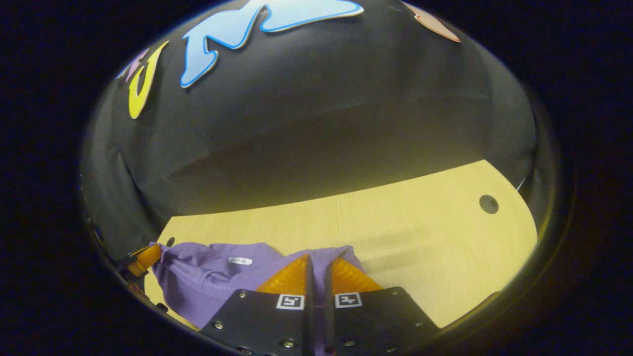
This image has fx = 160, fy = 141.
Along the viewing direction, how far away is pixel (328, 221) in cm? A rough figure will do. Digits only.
27
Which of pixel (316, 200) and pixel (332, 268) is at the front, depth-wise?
pixel (332, 268)
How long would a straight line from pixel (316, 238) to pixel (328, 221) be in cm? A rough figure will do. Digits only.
4
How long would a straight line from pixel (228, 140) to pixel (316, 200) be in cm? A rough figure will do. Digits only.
22
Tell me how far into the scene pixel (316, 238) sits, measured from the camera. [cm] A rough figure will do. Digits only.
24
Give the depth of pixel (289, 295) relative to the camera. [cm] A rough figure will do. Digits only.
6
